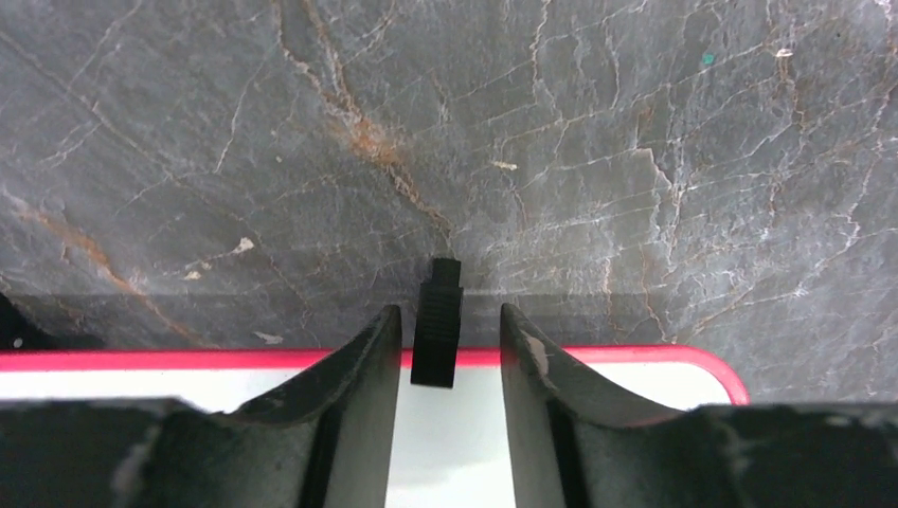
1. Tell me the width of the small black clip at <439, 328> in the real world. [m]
0.013m
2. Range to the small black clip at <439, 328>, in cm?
13.6cm
